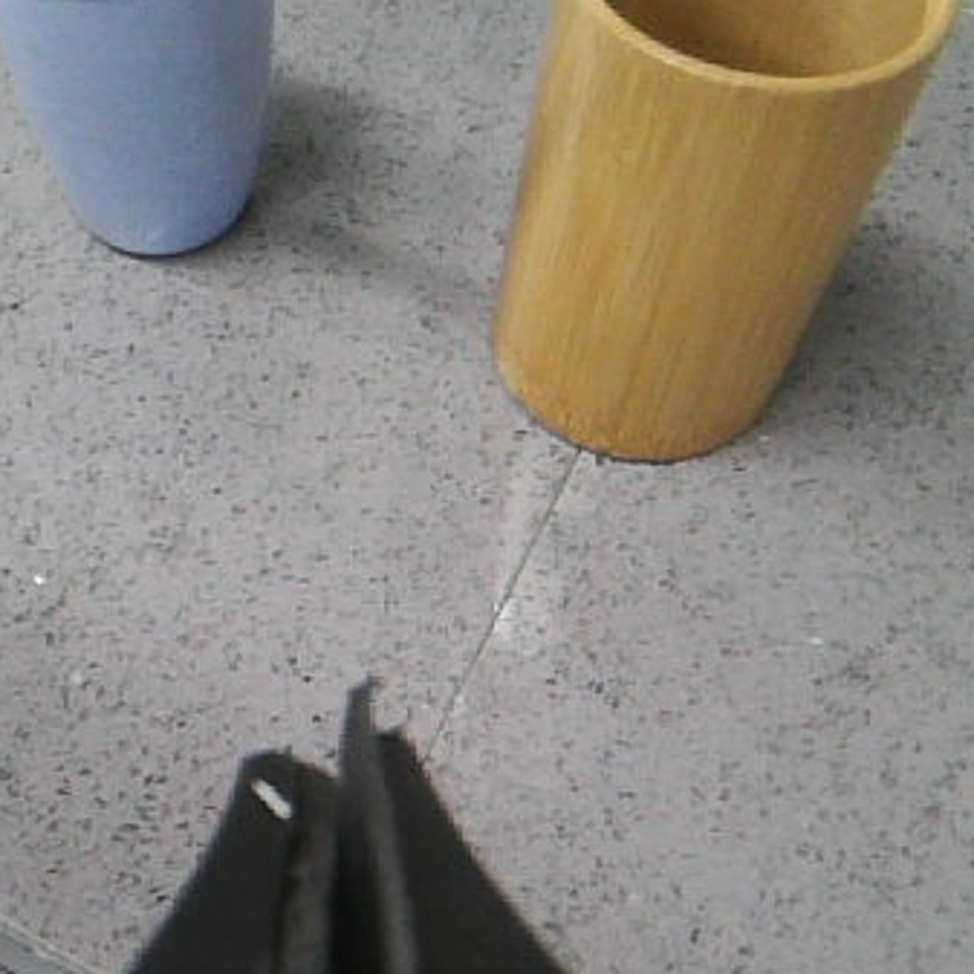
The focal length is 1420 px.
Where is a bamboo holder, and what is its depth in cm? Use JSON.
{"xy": [755, 7], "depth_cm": 34.3}
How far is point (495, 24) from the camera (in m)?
0.483
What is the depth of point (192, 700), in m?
0.347
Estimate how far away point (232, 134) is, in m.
0.386
